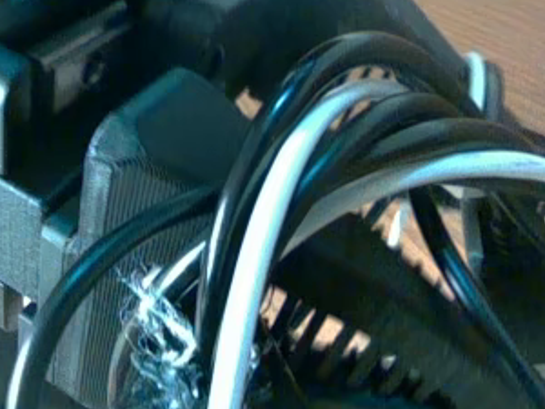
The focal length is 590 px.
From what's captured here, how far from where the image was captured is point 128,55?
107mm

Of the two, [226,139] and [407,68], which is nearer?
[226,139]

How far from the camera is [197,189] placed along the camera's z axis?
0.273 ft

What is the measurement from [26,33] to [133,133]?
0.03m

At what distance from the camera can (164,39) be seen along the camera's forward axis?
105 millimetres

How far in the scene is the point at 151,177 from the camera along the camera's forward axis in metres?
0.08

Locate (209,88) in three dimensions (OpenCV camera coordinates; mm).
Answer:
(-10, -19, 95)

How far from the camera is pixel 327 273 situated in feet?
0.30

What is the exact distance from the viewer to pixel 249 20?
0.11m

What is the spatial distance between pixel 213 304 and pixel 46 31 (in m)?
0.06

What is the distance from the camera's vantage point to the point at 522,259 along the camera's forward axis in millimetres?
147

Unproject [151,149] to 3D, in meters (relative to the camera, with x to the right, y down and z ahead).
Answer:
(-0.018, -0.008, 0.084)

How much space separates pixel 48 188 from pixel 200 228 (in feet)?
0.09

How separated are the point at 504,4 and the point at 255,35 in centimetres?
26.2

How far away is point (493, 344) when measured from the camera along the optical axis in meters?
0.12

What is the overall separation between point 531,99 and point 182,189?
269 millimetres

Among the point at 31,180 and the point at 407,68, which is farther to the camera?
the point at 407,68

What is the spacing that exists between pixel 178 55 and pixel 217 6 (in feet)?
0.04

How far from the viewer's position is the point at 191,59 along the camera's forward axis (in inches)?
4.13

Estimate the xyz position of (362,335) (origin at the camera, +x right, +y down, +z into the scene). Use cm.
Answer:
(1.5, 2.2, 10.5)

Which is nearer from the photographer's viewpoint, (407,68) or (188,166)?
(188,166)
